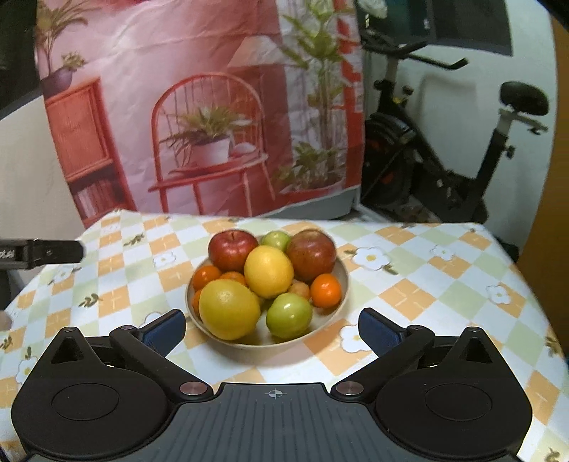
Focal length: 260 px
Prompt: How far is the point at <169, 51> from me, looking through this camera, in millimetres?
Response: I'd estimate 624 mm.

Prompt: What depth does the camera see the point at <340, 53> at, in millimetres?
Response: About 869 mm from the camera.

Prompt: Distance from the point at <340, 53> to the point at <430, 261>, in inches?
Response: About 39.1 in, straight-line.

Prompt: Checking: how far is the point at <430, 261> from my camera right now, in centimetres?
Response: Looks like 33.9 cm.

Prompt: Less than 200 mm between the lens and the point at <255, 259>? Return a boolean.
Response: False

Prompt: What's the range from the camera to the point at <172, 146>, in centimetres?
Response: It's about 80.1 cm away.

